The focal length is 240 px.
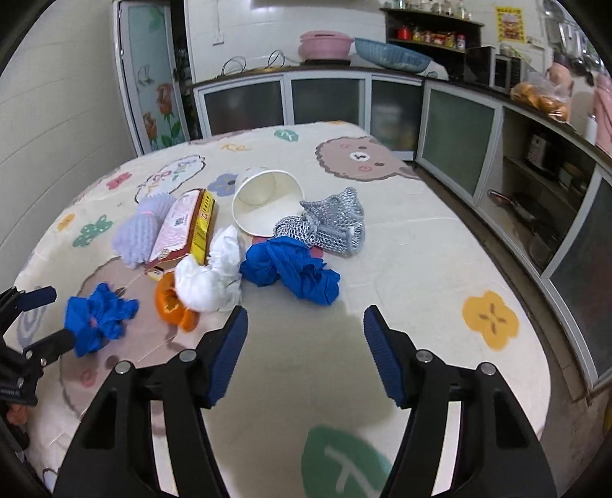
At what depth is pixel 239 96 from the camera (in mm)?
1065

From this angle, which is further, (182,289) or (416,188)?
(416,188)

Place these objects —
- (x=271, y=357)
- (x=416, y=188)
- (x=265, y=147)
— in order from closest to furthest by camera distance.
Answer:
(x=271, y=357) → (x=416, y=188) → (x=265, y=147)

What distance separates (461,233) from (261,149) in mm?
411

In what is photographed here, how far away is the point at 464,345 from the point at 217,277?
0.20m

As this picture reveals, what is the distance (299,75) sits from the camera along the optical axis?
39.99 inches

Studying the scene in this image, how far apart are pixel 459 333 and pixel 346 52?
1720 millimetres

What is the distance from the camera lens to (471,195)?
1.01m

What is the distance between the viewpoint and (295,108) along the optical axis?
1.16m

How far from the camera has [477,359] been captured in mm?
132

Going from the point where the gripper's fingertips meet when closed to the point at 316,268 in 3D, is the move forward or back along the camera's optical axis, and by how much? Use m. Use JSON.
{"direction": "forward", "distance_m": 0.054}

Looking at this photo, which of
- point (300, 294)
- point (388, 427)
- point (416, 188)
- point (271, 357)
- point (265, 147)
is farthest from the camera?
point (265, 147)

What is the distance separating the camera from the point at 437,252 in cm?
22.2

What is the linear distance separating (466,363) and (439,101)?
4.848 feet

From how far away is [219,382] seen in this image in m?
0.07

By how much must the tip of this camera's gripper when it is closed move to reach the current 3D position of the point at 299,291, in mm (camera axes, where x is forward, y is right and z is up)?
(49, -6, 4)

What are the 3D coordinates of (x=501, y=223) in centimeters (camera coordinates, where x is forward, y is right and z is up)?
(89.2, 100.2, 13.1)

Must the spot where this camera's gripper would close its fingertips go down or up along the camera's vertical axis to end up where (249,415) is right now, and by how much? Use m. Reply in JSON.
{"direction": "down", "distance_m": 0.069}

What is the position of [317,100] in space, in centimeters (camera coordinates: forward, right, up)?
(114.6, 6.4, 84.7)

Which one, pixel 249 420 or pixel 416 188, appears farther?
pixel 416 188

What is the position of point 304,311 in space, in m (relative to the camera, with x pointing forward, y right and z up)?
(0.182, -0.001, -0.050)

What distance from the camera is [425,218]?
0.27 meters

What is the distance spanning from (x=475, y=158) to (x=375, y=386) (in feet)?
4.14

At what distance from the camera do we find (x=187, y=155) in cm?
49.1

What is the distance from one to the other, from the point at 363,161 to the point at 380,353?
1.231 feet

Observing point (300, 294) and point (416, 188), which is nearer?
point (300, 294)

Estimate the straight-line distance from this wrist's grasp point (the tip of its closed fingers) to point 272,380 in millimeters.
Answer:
58
